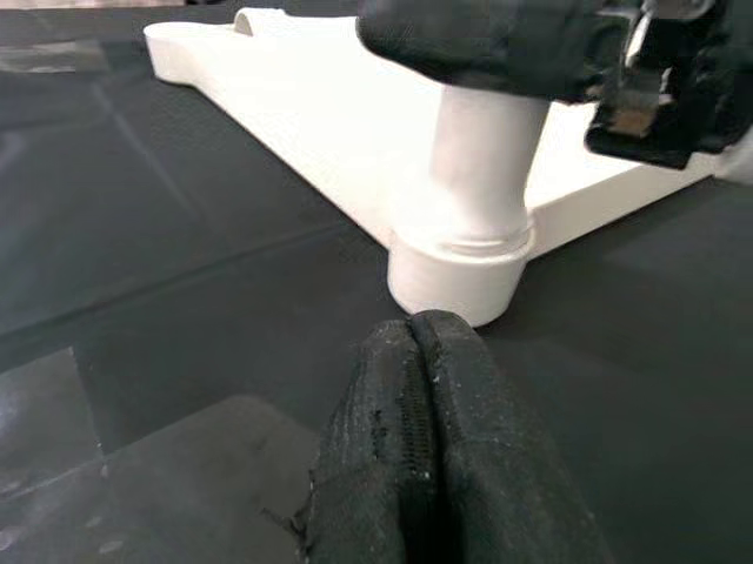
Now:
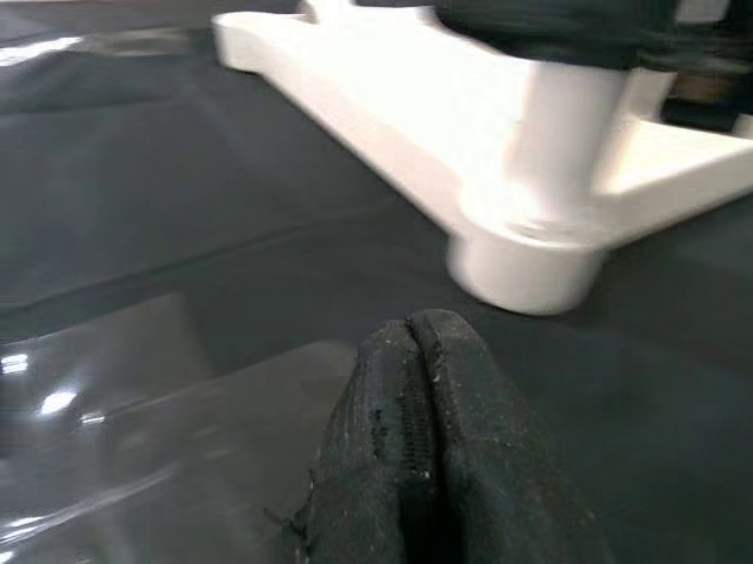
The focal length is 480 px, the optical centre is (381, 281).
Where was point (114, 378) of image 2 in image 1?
[4, 454]
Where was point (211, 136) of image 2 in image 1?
[132, 159]
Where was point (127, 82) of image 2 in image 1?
[39, 101]
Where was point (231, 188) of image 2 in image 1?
[153, 216]
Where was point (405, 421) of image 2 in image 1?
on the gripper
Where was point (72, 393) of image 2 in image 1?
out of view
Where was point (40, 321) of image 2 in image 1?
out of view
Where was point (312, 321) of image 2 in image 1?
[240, 364]
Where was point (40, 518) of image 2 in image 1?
out of view
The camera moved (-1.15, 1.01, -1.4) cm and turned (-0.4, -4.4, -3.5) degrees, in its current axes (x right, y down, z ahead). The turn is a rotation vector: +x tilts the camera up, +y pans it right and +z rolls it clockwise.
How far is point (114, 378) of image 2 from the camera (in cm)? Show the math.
Match in image 1: (4, 454)
Lens distortion: small
Corrected for the turn = (4, 454) rotated by (0.4, 4.4, 3.5) degrees = (52, 420)
Shift in x = 52 − 114 = -62 px
Pixels from centre = 52 − 381 = -329 px
Depth = (focal length × move right − pixels from centre × move ahead) ÷ shift = (480 × (-1.15) − (-329) × (-1.4)) ÷ (-62) = (-552 − 460.6) ÷ (-62) = -1012.6 ÷ (-62) = 16.3 cm
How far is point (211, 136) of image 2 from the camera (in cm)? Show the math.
Match in image 1: (132, 159)
Lens distortion: small
Corrected for the turn = (132, 159) rotated by (0.4, 4.4, 3.5) degrees = (184, 146)
Shift in x = 184 − 211 = -27 px
Pixels from centre = 184 − 381 = -197 px
Depth = (focal length × move right − pixels from centre × move ahead) ÷ shift = (480 × (-1.15) − (-197) × (-1.4)) ÷ (-27) = (-552 − 275.8) ÷ (-27) = -827.8 ÷ (-27) = 30.7 cm
